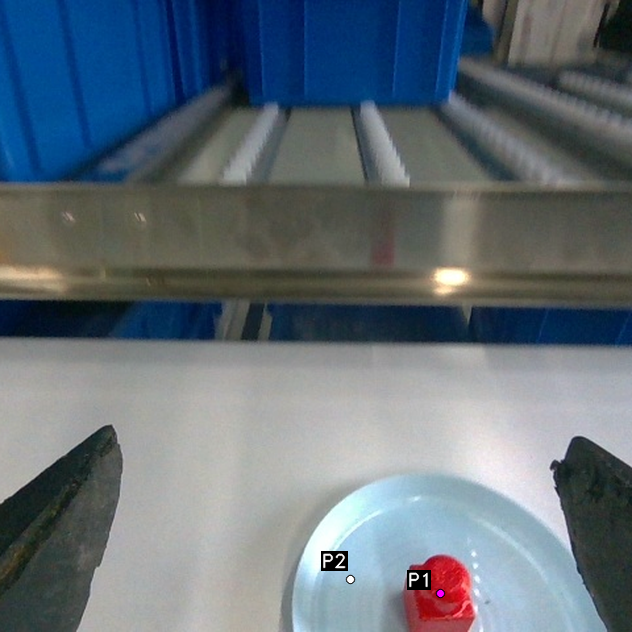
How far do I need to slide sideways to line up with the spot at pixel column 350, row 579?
1.0 inches right
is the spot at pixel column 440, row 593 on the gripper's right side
yes
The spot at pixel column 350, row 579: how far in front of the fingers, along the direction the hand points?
around 5.4 inches
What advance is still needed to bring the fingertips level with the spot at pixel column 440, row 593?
around 4.1 inches
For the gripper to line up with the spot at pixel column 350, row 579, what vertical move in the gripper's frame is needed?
9.3 inches down
